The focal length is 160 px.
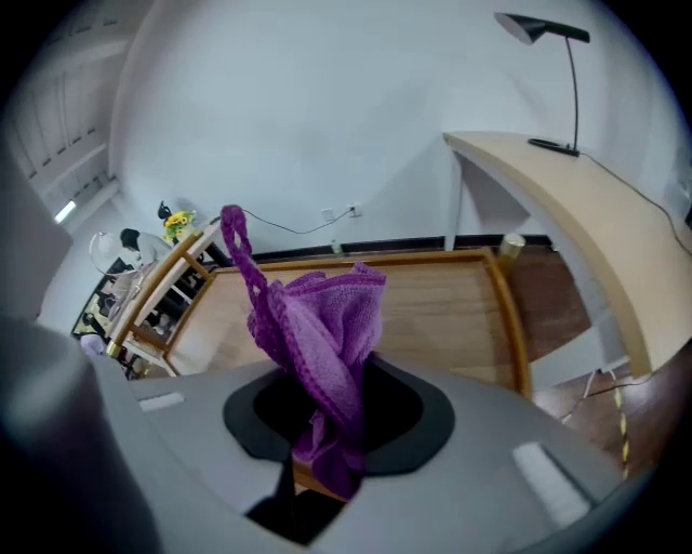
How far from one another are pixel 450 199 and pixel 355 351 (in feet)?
3.232

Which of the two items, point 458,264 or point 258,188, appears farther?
point 258,188

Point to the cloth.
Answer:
(320, 325)

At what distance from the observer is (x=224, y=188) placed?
1.103m

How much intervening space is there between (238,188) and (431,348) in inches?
60.86

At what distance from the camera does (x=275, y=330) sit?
0.226ft

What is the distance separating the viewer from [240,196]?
114.0 cm

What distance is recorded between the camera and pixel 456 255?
201mm

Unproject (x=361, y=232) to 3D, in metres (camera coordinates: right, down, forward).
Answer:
(0.102, -0.290, 1.156)

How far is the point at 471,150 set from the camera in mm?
346

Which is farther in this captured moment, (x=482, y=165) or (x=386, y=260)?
(x=482, y=165)

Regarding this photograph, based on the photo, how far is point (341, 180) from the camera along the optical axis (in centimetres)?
89.7

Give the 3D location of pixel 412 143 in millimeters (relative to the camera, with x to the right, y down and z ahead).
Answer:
(320, -634, 645)

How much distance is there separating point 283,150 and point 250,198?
533 mm

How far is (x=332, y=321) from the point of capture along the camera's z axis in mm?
87

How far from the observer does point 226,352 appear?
0.721 ft

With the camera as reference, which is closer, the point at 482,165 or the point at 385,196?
the point at 482,165

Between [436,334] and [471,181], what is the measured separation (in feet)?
3.094
